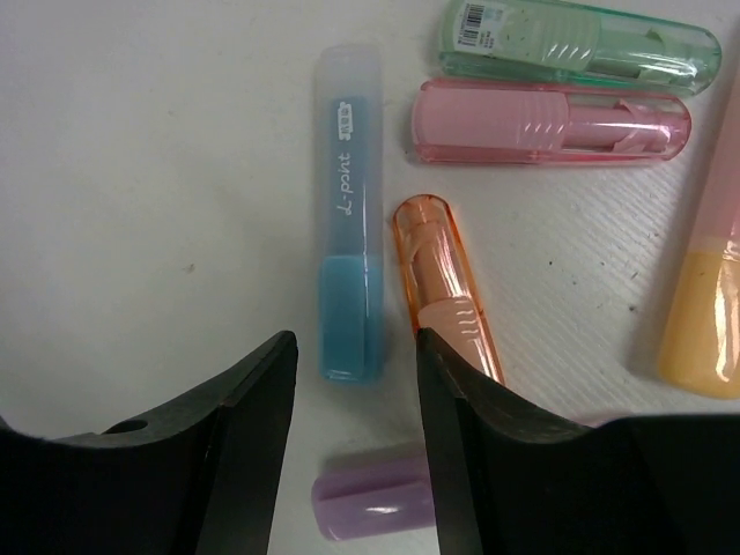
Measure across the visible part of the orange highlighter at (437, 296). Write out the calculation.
Physical size ~ 2.2 cm
Edge pixels: (410, 305), (474, 285)
Apparent size = sqrt((474 - 410)**2 + (305 - 285)**2) = 67 px
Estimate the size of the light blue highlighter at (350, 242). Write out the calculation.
Physical size ~ 12.0 cm
Edge pixels: (349, 45), (351, 382)
Apparent size = sqrt((351 - 349)**2 + (382 - 45)**2) = 337 px
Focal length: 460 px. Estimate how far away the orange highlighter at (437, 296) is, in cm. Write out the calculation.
Depth = focal length * physical size / apparent size = 460 * 2.2 / 67 = 15.1 cm
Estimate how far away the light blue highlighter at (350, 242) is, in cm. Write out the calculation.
Depth = focal length * physical size / apparent size = 460 * 12.0 / 337 = 16.4 cm
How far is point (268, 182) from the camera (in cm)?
17.4
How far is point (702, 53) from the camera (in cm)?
13.9
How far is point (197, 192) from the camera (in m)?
0.181
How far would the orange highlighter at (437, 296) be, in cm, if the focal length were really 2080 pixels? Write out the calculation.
Depth = focal length * physical size / apparent size = 2080 * 2.2 / 67 = 68.3 cm
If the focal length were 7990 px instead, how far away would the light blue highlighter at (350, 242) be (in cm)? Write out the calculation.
Depth = focal length * physical size / apparent size = 7990 * 12.0 / 337 = 284.5 cm
